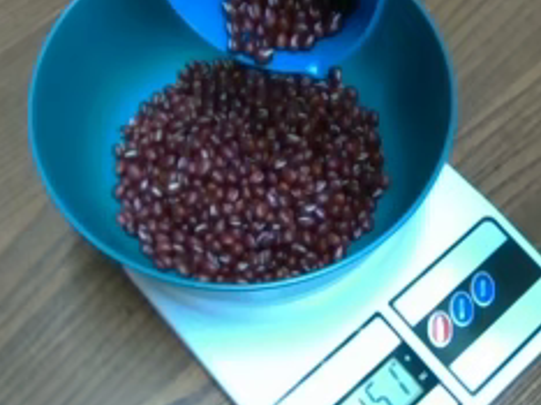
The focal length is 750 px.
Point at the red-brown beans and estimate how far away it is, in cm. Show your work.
Location: (250, 181)
Edges: (116, 171), (384, 171)
Span in pixels = 384 - 116 = 268 px
True span ~ 12.1 cm
Distance from the camera = focal length * true span / span in pixels = 750 * 12.1 / 268 = 33.9 cm
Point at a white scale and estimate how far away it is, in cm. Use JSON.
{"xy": [521, 283], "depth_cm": 35.2}
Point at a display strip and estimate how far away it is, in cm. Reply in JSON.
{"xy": [382, 399], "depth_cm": 32.8}
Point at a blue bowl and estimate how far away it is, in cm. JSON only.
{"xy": [72, 135], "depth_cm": 31.5}
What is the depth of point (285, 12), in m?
0.255
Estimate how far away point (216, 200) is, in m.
0.322
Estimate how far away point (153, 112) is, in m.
0.352
